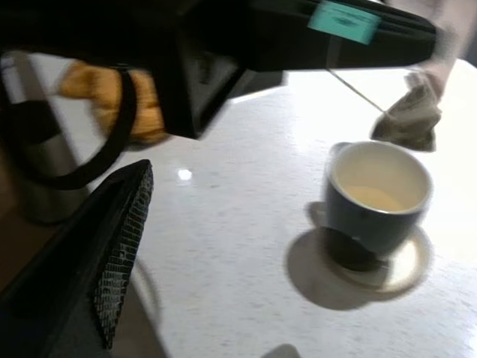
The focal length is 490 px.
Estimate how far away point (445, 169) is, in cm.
58.0
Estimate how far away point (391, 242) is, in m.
0.412
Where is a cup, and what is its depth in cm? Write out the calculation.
Location: (378, 179)
Endpoints: (377, 267), (379, 142)
Apparent size = sqrt((379 - 377)^2 + (267 - 142)^2) = 125 px
Physical size: about 11.3 cm
Distance = focal length * physical size / apparent size = 490 * 11.3 / 125 = 44.3 cm
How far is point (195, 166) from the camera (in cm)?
54.2
